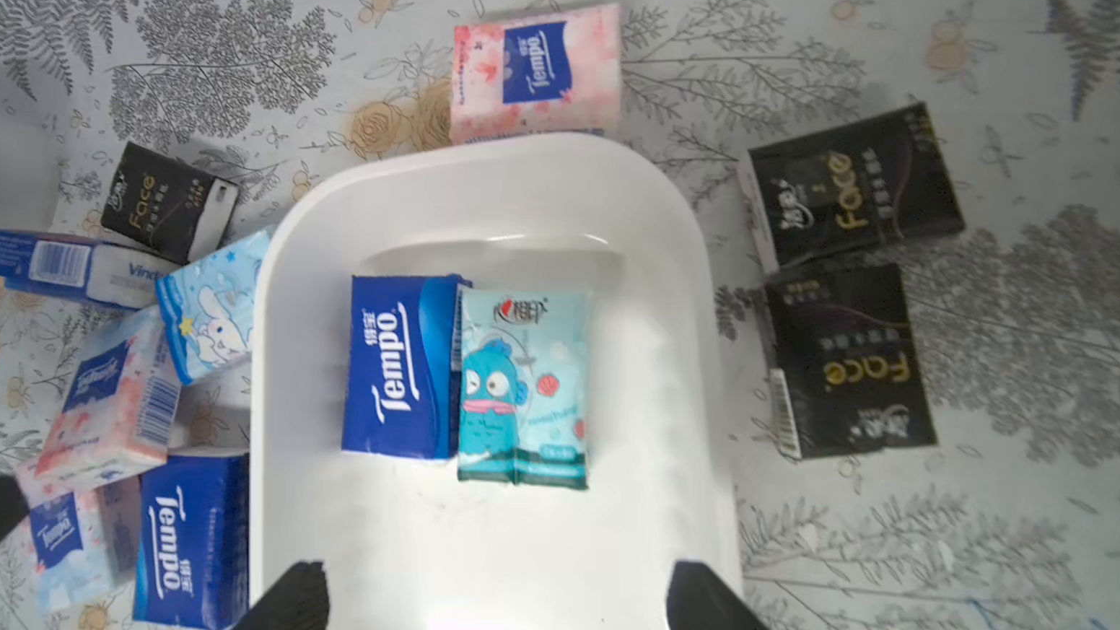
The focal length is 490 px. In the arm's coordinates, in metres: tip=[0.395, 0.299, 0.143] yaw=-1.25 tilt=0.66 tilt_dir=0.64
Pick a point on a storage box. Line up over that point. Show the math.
Storage box: at (486, 178)
Going straight down, the gripper lands at: (558, 495)
Offset right in the picture ≈ -0.023 m
Offset up in the picture ≈ 0.111 m
Picture right, in the arm's axes = (cos(yaw), sin(yaw)) = (cos(-1.25), sin(-1.25)) = (0.315, -0.949)
Picture up, in the arm's axes = (-sin(yaw), cos(yaw)) = (0.949, 0.315)
Move = offset right × picture right + offset up × picture up = -0.023 × (0.315, -0.949) + 0.111 × (0.949, 0.315) = (0.098, 0.057) m
New position = tip + move = (0.395, 0.299) + (0.098, 0.057) = (0.493, 0.356) m
Distance to move = √(0.098² + 0.057²) = 0.113 m
Lined up already (within 0.02 m)? 0.113 ≥ 0.02, so no
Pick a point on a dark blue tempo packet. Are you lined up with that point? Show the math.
Dark blue tempo packet: at (399, 366)
Going straight down, the gripper lands at: (558, 495)
Offset right in the picture ≈ -0.065 m
Offset up in the picture ≈ 0.046 m
Picture right, in the arm's axes = (cos(yaw), sin(yaw)) = (cos(-1.25), sin(-1.25)) = (0.315, -0.949)
Picture up, in the arm's axes = (-sin(yaw), cos(yaw)) = (0.949, 0.315)
Move = offset right × picture right + offset up × picture up = -0.065 × (0.315, -0.949) + 0.046 × (0.949, 0.315) = (0.023, 0.076) m
New position = tip + move = (0.395, 0.299) + (0.023, 0.076) = (0.418, 0.375) m
Distance to move = √(0.023² + 0.076²) = 0.079 m
Lined up (within 0.02 m)? 0.079 ≥ 0.02, so no
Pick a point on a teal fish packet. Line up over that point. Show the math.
Teal fish packet: at (523, 381)
Going straight down, the gripper lands at: (558, 495)
Offset right in the picture ≈ -0.013 m
Offset up in the picture ≈ 0.040 m
Picture right, in the arm's axes = (cos(yaw), sin(yaw)) = (cos(-1.25), sin(-1.25)) = (0.315, -0.949)
Picture up, in the arm's axes = (-sin(yaw), cos(yaw)) = (0.949, 0.315)
Move = offset right × picture right + offset up × picture up = -0.013 × (0.315, -0.949) + 0.040 × (0.949, 0.315) = (0.034, 0.025) m
New position = tip + move = (0.395, 0.299) + (0.034, 0.025) = (0.429, 0.324) m
Distance to move = √(0.034² + 0.025²) = 0.042 m
Lined up already (within 0.02 m)? 0.042 ≥ 0.02, so no
